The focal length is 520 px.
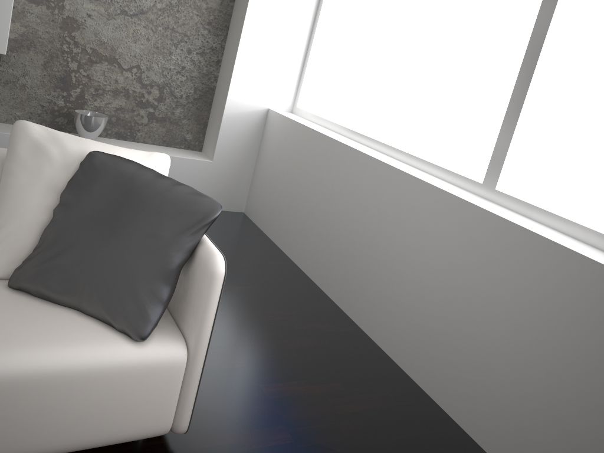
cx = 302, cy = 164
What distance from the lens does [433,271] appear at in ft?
7.76

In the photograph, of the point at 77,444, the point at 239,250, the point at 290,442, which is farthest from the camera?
the point at 239,250

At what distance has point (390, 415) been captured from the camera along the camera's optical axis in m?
2.09

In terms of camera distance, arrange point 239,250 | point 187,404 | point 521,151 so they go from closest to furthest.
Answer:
point 187,404
point 521,151
point 239,250

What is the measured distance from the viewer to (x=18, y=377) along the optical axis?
130 centimetres

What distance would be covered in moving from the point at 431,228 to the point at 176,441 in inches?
54.4

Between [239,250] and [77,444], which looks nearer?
[77,444]

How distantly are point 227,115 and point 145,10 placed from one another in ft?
3.09

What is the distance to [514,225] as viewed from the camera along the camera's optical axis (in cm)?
203

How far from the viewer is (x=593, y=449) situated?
5.50 feet

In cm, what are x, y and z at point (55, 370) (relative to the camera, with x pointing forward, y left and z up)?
(134, 64, -53)

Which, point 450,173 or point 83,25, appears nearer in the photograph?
point 450,173

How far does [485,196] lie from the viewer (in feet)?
7.95

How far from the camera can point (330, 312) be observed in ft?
9.34

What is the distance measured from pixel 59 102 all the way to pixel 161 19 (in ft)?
3.03

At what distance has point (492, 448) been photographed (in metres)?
1.99

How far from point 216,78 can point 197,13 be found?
0.51 m

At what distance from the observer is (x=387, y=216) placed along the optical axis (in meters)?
2.69

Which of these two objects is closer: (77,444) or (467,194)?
(77,444)

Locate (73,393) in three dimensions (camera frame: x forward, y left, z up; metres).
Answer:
(1.38, 0.61, -0.61)

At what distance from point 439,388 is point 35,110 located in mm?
3068

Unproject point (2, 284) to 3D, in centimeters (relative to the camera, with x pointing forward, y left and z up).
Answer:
(162, 94, -37)

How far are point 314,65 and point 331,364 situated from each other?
2.41 meters
